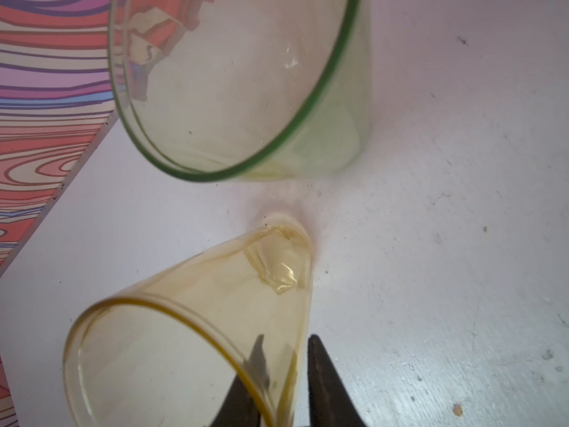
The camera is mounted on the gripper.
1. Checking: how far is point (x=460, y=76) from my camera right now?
About 153 mm.
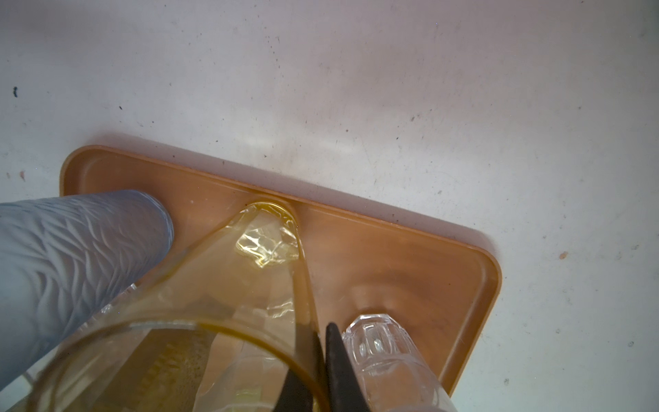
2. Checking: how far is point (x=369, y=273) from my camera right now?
About 212 mm.
